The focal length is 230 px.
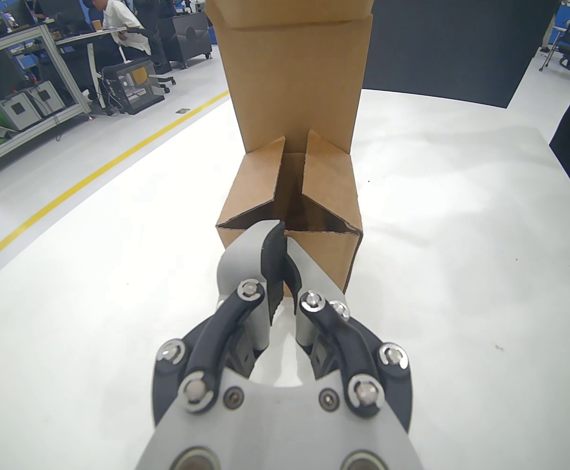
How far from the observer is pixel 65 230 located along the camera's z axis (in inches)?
9.94

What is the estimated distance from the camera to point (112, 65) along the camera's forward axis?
206.1cm

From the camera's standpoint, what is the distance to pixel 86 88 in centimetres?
232.0

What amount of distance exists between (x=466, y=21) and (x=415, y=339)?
3.535 ft

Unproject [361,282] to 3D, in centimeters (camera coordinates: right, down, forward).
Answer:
(6.5, 4.1, 18.9)

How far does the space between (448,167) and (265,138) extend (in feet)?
0.837

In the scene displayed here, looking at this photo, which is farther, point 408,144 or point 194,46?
point 194,46

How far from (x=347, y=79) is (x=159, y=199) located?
0.250m

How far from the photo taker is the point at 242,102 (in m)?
0.155

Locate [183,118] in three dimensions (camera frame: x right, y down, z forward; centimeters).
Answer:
(-97.9, -113.2, 214.2)

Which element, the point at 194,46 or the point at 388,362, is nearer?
the point at 388,362

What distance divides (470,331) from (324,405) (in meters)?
0.163

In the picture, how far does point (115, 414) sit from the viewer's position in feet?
0.438

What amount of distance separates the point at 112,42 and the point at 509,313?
3.443 meters

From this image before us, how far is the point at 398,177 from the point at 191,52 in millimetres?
4610

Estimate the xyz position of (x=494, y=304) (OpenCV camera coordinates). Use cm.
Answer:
(16.5, 5.4, 16.7)

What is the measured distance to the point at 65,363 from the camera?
156mm

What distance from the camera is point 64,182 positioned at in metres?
1.512

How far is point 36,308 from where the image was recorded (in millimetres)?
188

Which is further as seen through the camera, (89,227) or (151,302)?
(89,227)

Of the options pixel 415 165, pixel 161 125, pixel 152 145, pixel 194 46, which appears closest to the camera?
pixel 415 165

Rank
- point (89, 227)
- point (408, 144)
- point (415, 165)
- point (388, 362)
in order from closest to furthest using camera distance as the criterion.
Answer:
point (388, 362), point (89, 227), point (415, 165), point (408, 144)

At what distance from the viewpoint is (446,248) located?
206 millimetres
